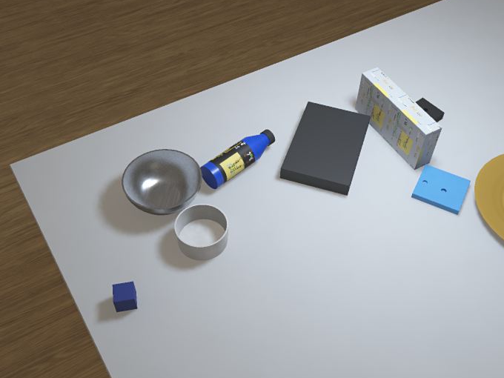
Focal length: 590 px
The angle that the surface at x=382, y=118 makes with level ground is 90°.
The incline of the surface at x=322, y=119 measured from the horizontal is 0°.
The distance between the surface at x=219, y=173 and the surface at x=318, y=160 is 7.4 inches.
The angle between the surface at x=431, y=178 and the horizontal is 0°.
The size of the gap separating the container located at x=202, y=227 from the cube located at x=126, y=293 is 3.9 inches.
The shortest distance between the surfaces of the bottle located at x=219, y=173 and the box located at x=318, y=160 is 1.2 inches.
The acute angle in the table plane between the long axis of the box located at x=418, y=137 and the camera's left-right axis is 61°.
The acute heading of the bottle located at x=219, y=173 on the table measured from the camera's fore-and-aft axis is 46°.
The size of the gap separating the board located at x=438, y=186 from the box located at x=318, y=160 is 4.4 inches.
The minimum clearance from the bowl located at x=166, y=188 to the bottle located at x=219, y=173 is 0.3 inches.
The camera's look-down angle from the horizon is 50°.
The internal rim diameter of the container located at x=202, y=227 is 3.3 inches.
